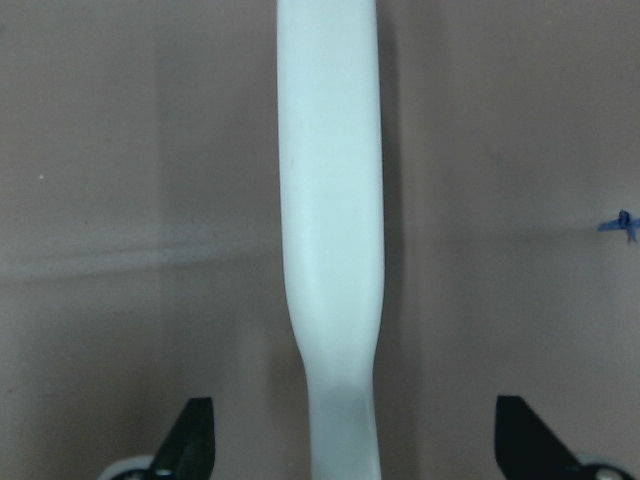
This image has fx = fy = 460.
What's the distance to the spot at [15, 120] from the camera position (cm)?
22.2 centimetres
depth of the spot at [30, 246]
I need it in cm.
21.9 centimetres
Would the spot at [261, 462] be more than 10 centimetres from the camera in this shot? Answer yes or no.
yes
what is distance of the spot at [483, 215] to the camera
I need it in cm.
23.4 centimetres
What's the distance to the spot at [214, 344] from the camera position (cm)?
22.2 centimetres
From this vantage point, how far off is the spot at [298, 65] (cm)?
17.1 centimetres
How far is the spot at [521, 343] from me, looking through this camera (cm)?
23.2 centimetres
